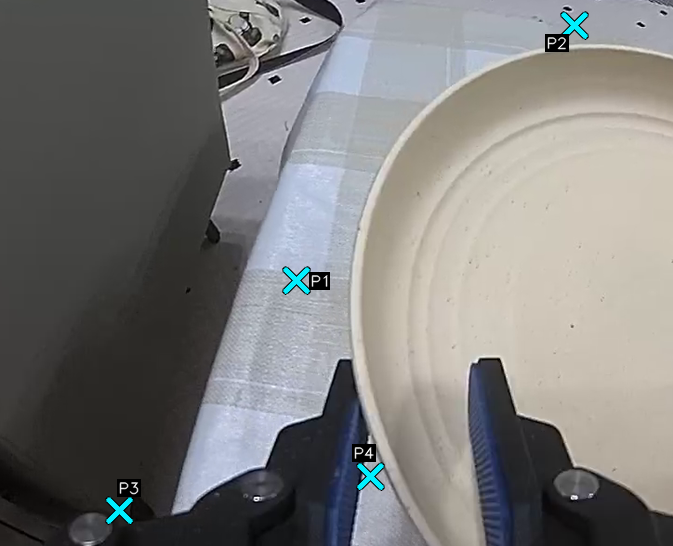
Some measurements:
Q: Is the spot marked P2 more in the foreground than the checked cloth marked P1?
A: no
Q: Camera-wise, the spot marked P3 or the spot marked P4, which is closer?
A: the spot marked P4
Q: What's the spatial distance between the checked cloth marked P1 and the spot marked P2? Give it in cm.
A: 116.3 cm
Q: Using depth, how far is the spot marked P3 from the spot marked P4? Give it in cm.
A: 30.2 cm
